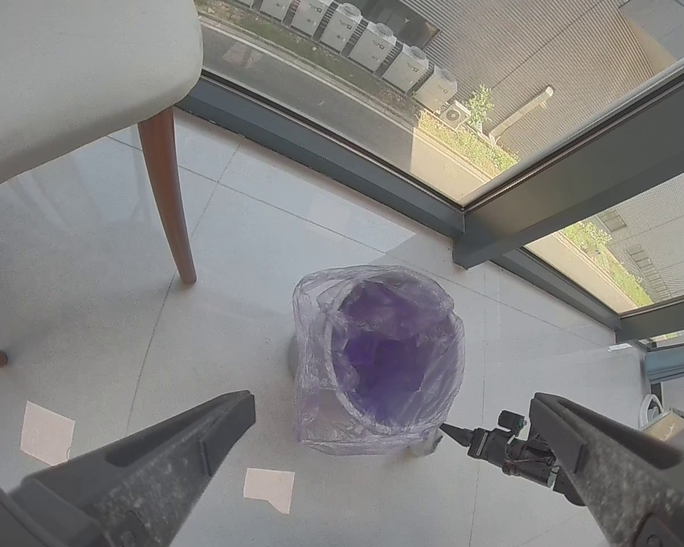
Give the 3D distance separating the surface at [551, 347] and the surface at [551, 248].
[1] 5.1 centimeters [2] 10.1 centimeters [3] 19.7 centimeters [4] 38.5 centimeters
4
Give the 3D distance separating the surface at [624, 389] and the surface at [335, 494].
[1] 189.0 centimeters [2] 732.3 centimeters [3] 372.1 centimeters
1
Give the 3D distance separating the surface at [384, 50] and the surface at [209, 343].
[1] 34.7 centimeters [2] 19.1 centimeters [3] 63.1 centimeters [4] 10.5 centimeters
3
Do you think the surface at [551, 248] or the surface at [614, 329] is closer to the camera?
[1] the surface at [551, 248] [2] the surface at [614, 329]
1
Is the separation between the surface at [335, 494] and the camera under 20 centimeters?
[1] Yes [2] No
2
